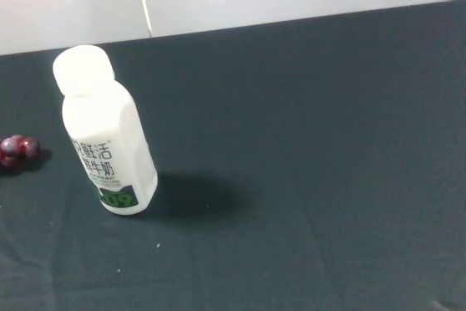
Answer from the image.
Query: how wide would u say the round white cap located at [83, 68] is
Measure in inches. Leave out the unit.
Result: 1.6
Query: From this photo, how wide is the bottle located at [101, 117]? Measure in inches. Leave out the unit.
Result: 2.2
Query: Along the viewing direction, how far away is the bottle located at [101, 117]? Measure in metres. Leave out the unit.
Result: 0.382
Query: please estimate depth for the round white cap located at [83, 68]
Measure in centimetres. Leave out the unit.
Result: 37.2
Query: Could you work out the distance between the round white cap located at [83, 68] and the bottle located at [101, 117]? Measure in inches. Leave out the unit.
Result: 1.4
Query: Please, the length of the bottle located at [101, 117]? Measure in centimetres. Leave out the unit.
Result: 15.4
